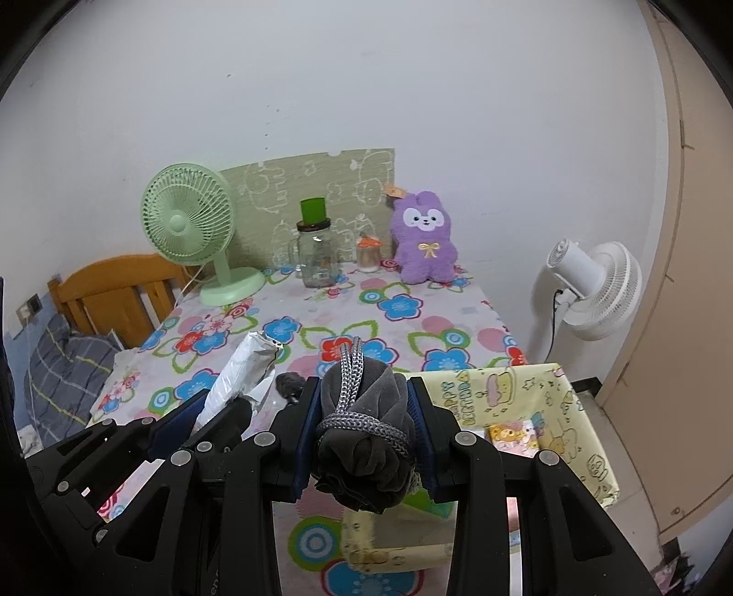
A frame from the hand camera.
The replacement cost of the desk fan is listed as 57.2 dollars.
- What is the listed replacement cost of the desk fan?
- The listed replacement cost of the desk fan is 57.2 dollars.
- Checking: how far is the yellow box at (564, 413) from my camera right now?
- 198mm
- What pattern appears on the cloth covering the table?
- Colourful flowers and circles
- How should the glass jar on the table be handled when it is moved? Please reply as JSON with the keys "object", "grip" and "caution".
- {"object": "glass jar", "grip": "hold the body firmly but gently and keep it upright", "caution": "avoid knocking or dropping it, as glass may break"}
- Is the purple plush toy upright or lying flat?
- Upright
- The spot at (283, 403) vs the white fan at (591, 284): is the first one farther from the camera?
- no
